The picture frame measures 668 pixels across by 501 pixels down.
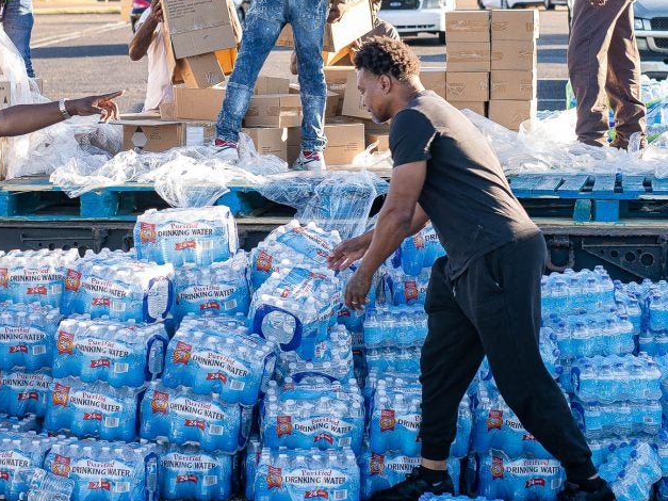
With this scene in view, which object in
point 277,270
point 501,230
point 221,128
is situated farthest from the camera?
point 221,128

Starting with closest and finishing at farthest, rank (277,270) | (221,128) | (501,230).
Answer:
(501,230) → (277,270) → (221,128)

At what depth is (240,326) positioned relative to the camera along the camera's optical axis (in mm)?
5855

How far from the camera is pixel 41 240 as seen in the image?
736 centimetres

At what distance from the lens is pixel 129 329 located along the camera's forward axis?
18.8 feet

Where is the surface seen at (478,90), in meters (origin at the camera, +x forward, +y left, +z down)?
(8.79, -0.92, -1.02)

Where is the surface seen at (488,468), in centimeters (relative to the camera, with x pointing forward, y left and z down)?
(560, -62, 87)

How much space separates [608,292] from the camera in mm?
6048

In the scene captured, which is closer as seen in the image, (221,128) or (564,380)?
(564,380)

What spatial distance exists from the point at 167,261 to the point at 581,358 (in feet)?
6.09

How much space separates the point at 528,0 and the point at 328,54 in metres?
30.8

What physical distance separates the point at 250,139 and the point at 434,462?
306 centimetres

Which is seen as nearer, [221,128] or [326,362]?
[326,362]

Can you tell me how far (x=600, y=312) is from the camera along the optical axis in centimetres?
597

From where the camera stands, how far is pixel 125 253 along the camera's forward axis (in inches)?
249

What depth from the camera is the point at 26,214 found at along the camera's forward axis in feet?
24.5

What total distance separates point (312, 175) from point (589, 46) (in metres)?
1.95

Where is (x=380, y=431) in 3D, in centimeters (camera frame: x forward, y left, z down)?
(561, -19, 72)

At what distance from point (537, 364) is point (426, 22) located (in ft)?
59.9

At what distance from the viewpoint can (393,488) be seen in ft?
17.7

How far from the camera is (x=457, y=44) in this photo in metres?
8.69

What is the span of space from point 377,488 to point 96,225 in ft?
8.11
